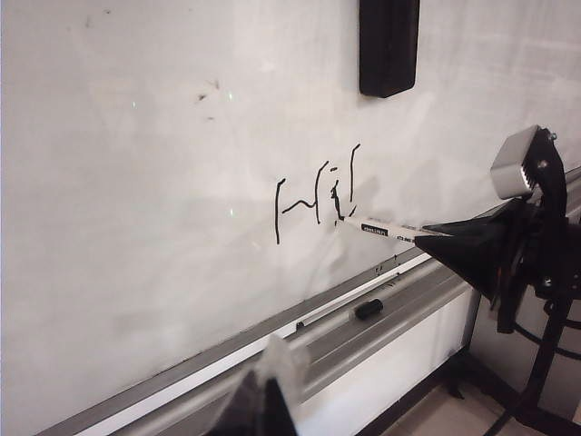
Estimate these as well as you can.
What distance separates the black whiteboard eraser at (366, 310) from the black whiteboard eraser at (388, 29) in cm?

It comes to 30.1 cm.

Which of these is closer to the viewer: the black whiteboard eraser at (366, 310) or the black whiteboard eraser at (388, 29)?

Pretty sure it's the black whiteboard eraser at (388, 29).

